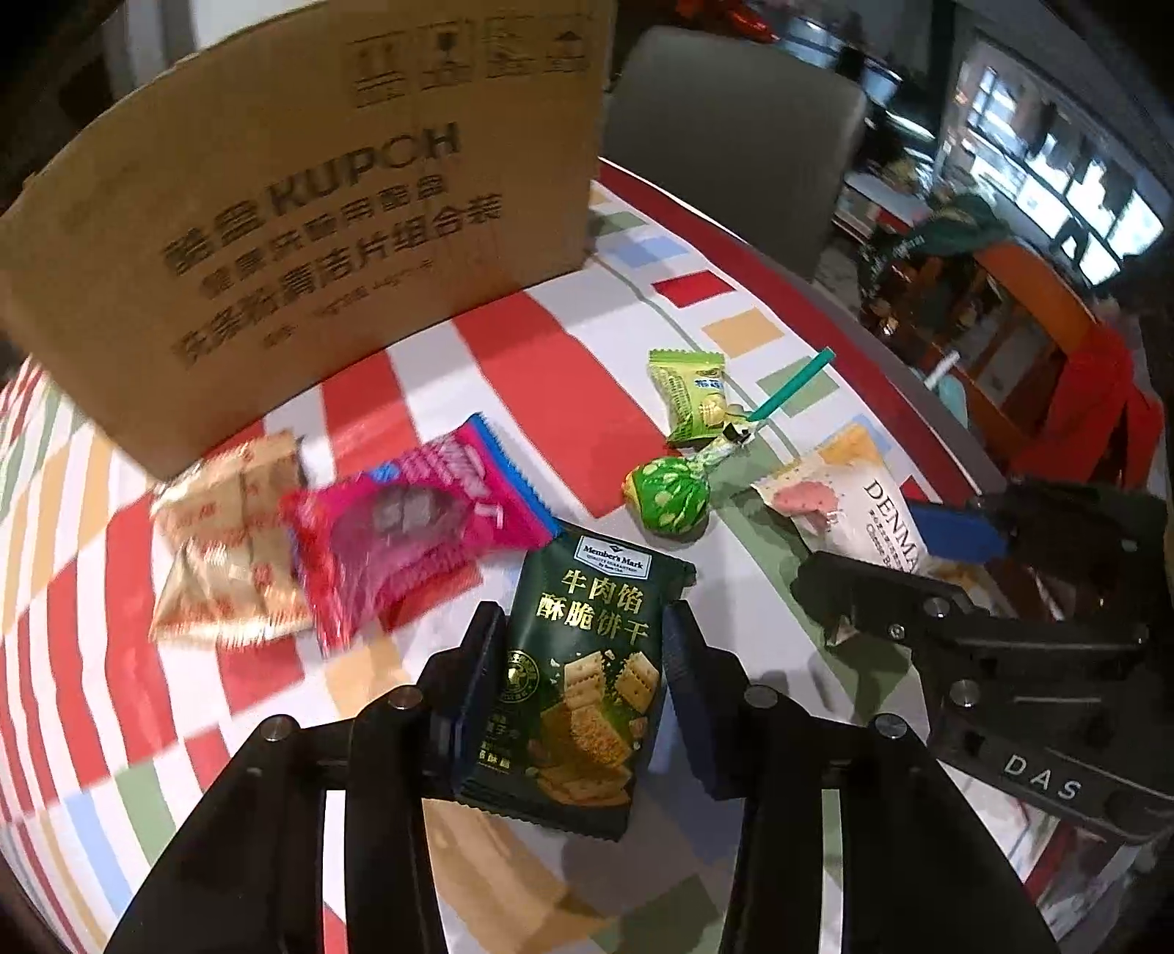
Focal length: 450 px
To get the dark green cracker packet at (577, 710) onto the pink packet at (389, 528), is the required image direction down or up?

up

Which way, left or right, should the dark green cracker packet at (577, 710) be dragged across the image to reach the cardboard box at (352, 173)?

left

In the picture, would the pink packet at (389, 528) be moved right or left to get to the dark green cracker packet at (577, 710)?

right

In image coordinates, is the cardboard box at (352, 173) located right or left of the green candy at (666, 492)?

left

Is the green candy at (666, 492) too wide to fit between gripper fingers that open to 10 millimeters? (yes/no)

Yes.

